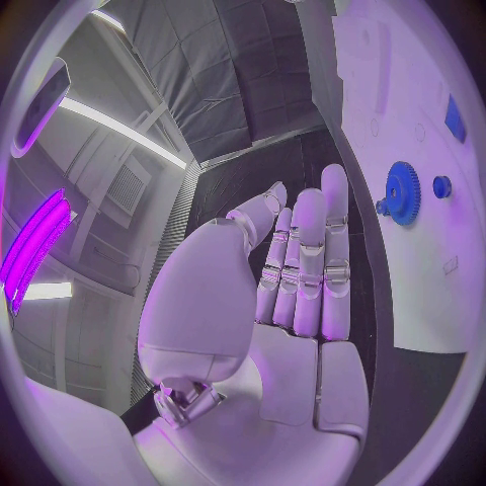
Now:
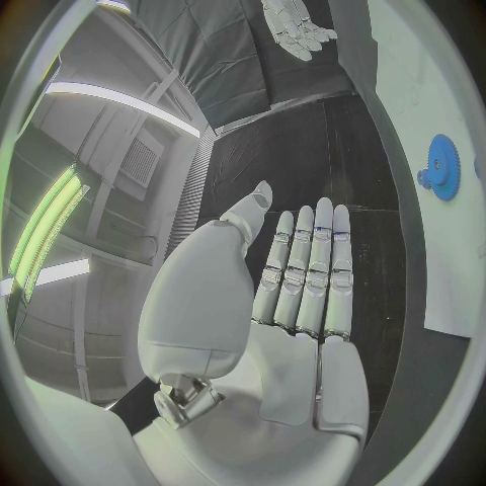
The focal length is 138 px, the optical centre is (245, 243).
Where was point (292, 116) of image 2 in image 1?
[271, 152]
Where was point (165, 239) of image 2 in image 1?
[148, 269]
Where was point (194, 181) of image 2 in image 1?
[179, 213]
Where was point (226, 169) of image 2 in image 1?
[209, 203]
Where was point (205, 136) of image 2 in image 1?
[190, 168]
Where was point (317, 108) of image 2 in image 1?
[295, 144]
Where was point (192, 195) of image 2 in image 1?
[177, 226]
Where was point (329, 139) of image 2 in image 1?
[306, 172]
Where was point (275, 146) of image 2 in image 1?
[256, 181]
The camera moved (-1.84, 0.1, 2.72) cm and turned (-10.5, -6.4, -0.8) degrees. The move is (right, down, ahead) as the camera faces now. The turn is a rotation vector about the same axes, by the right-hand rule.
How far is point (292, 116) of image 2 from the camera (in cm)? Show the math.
In image 1: (271, 152)
Lens distortion: too large to triangulate
Estimated depth ≈ 80.6 cm
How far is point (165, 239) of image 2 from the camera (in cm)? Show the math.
In image 1: (148, 269)
Lens distortion: too large to triangulate
Estimated depth ≈ 133.1 cm
